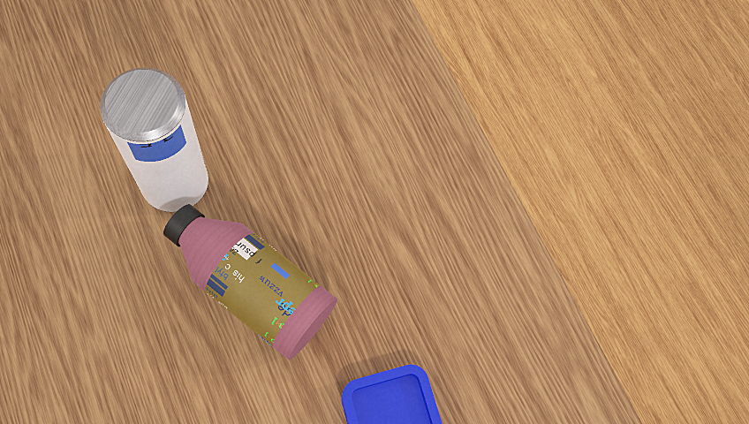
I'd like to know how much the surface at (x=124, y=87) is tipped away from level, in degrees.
0°
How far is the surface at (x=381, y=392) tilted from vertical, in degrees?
90°
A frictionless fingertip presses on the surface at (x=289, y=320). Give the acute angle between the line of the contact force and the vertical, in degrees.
21°
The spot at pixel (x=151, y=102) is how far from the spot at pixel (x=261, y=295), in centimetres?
14.8 cm
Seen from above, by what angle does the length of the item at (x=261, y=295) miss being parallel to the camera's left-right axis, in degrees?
38°
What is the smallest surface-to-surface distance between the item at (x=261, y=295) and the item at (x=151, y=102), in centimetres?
0.9 cm
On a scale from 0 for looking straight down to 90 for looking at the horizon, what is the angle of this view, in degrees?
21°
